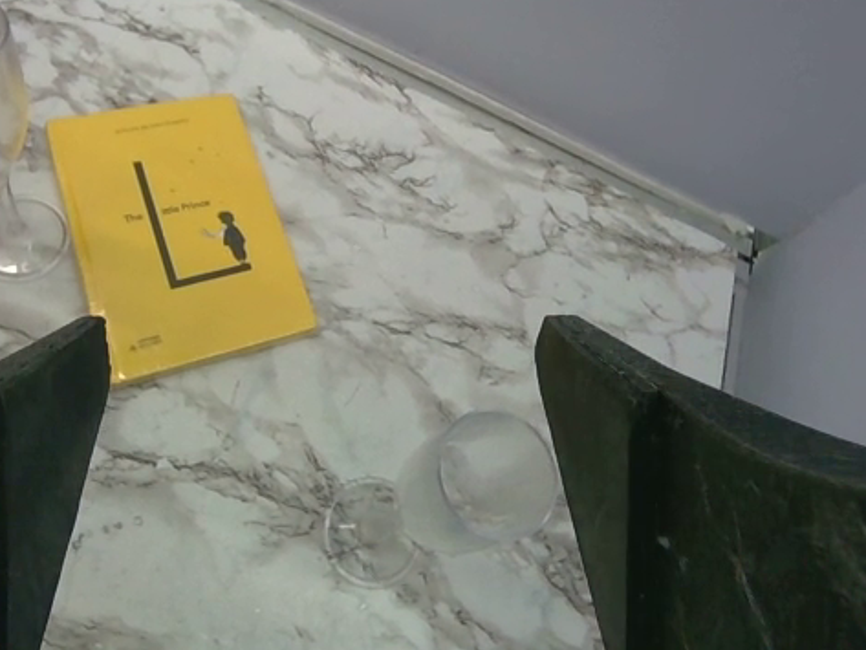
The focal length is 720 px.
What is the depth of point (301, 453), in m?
0.489
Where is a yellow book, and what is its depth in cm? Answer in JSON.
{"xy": [184, 253], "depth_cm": 52.2}
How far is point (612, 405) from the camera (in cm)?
10.9
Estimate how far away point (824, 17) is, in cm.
52.0
